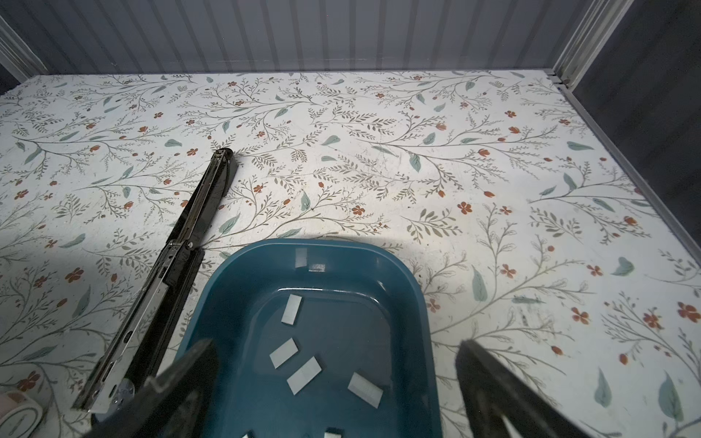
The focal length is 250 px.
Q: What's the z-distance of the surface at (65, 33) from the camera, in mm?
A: About 544mm.
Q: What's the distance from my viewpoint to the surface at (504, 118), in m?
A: About 0.391m.
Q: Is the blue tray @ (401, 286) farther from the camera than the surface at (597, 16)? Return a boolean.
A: False
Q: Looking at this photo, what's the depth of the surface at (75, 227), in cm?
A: About 31.3cm.
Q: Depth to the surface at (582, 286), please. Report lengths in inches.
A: About 9.3in.
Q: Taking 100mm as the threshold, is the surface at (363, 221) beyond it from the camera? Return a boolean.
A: True
